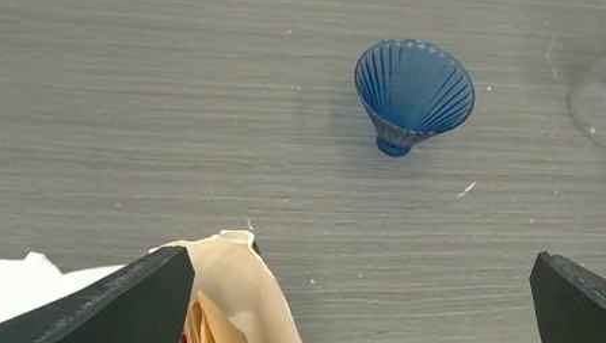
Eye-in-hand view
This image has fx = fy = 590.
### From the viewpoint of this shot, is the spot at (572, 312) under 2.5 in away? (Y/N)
N.

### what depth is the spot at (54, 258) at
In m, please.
About 0.437 m.

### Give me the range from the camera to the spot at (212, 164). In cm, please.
About 48.9 cm.

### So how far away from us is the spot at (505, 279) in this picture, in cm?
About 45.0 cm.

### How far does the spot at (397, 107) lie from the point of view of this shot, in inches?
About 19.3 in.

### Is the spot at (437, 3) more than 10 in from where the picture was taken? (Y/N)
Y.

